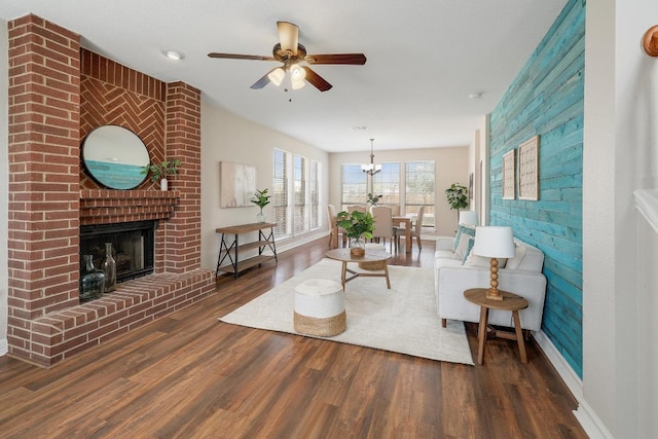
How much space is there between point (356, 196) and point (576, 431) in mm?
8125

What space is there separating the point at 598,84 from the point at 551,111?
2.85 feet

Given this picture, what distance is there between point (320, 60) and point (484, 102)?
3.04m

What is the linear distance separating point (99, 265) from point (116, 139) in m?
1.33

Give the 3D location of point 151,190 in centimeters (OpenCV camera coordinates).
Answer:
(-198, -32, 344)

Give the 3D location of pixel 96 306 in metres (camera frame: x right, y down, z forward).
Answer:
(-1.98, 0.74, 2.62)

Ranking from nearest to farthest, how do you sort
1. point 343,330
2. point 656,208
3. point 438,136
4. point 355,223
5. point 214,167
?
point 656,208
point 343,330
point 355,223
point 214,167
point 438,136

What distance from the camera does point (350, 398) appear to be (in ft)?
6.20

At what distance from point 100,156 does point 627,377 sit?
4210 millimetres

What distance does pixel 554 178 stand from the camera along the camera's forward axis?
2285mm

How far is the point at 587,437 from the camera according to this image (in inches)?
62.1

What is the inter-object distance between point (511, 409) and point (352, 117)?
180 inches

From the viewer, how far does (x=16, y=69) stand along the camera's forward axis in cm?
238

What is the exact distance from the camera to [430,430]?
1.63m

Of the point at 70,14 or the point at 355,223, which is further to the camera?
the point at 355,223

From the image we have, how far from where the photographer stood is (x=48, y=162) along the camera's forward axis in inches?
96.4

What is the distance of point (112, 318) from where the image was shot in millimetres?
2668

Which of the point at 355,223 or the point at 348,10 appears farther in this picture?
the point at 355,223

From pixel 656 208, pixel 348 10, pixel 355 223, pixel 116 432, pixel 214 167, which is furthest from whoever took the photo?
pixel 214 167

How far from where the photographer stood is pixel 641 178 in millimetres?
1384

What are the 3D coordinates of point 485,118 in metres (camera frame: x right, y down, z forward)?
(2.52, -1.62, 4.94)

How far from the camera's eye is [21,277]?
239 cm

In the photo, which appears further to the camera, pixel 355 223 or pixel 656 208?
pixel 355 223
